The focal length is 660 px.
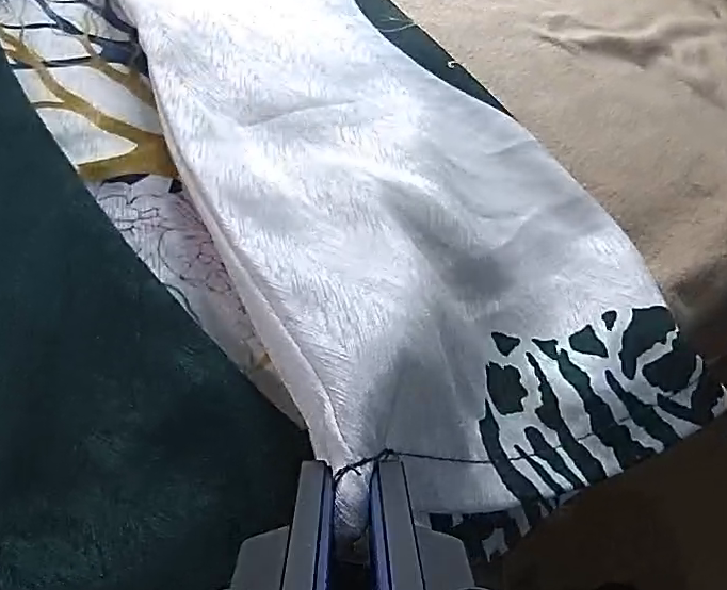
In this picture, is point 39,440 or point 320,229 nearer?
point 39,440

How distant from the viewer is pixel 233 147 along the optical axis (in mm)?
177

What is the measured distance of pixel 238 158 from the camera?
174mm

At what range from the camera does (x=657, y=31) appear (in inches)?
14.61

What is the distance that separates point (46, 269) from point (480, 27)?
9.13 inches

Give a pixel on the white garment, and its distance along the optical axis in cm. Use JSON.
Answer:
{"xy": [365, 158], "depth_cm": 18.9}

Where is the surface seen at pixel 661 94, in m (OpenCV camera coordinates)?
(0.158, -0.107, 0.312)

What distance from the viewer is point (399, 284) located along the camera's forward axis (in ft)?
0.492

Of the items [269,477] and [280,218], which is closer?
[269,477]

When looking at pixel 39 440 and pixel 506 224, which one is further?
pixel 506 224

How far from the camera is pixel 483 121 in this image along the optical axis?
223 millimetres

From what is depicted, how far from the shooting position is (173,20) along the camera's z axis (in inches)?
8.36

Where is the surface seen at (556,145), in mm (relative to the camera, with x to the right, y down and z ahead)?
(76, -59, 245)

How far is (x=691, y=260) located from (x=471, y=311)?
4.56 inches

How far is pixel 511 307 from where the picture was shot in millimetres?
176

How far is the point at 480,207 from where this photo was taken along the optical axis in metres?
0.195

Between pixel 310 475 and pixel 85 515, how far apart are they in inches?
1.83

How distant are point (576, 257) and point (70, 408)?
0.476 ft
